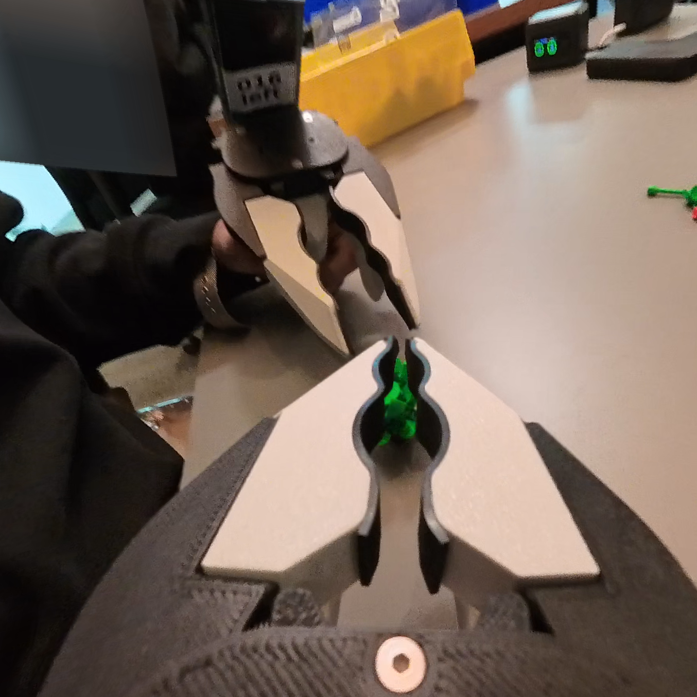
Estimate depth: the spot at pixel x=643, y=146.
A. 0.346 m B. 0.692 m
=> A. 0.346 m
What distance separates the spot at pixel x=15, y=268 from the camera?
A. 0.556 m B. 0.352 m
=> B. 0.352 m
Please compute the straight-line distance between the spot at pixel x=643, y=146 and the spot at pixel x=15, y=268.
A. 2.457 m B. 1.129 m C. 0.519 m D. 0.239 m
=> C. 0.519 m
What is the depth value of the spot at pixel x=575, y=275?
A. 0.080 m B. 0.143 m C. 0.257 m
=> C. 0.257 m
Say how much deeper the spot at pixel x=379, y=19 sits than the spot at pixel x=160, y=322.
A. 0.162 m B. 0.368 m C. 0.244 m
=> A. 0.162 m
